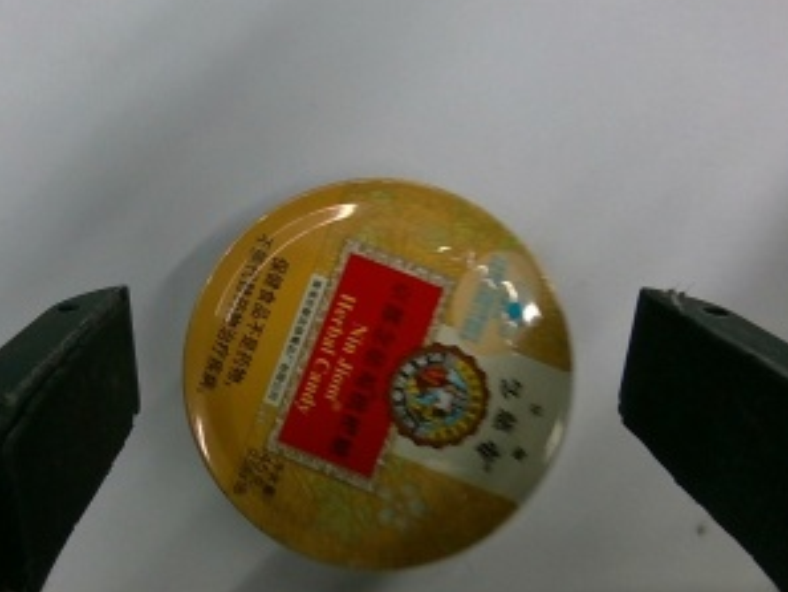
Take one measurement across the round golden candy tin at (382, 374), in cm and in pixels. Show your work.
Real span ≈ 6.7 cm
Endpoints: (187, 374), (569, 374)
Span in pixels = 569 - 187 = 382 px
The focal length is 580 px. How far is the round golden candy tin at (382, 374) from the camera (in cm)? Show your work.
Distance = focal length * real span / span in pixels = 580 * 6.7 / 382 = 10.2 cm
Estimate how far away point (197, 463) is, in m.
0.13
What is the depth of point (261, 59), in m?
0.13
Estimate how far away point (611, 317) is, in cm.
12.4
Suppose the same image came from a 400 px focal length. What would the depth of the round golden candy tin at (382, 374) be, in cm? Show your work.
Distance = focal length * real span / span in pixels = 400 * 6.7 / 382 = 7.0 cm
